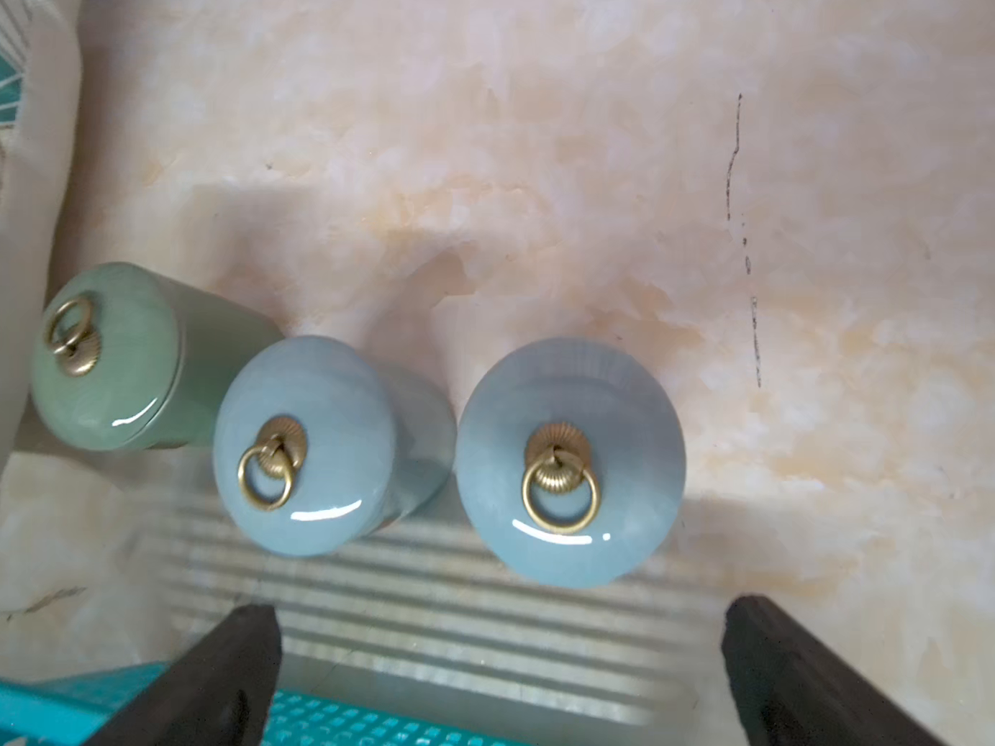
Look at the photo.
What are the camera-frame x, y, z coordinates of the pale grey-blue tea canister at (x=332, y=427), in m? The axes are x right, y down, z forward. (-0.063, 0.022, 0.185)
